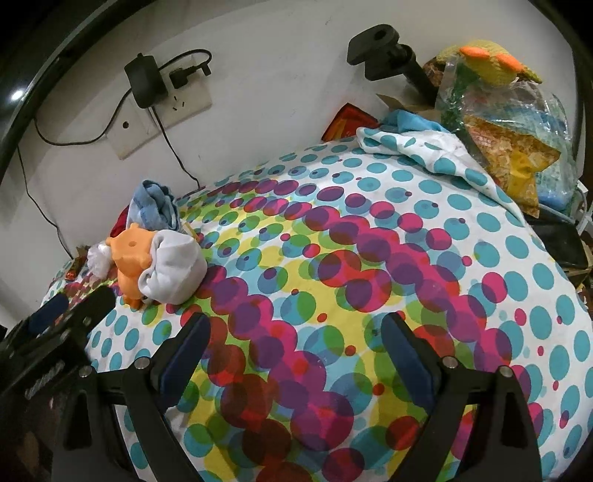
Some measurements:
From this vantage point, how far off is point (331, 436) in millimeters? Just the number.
88

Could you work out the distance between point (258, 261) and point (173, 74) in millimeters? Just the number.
261

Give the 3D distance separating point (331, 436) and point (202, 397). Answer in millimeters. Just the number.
87

